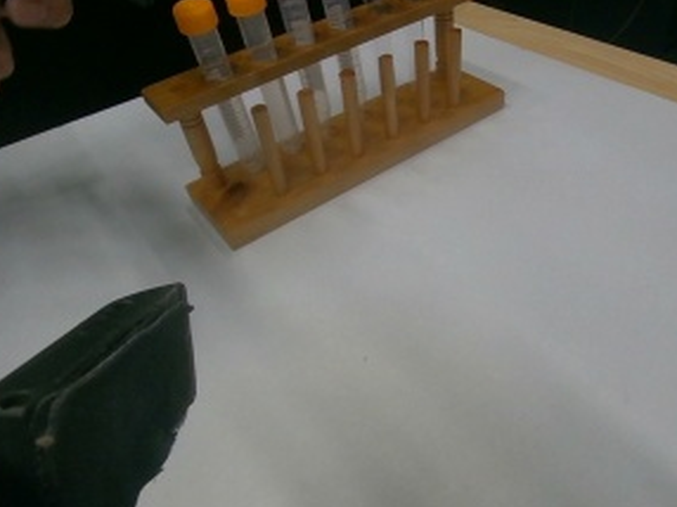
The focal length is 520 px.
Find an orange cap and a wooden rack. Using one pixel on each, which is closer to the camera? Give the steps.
Orange cap: pixel (197, 20), depth ≈ 27.1 cm
Wooden rack: pixel (384, 126), depth ≈ 37.3 cm
Compare the depths: 27.1 < 37.3
Answer: orange cap
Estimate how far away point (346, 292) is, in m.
0.287
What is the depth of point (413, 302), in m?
0.278
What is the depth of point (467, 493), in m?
0.207
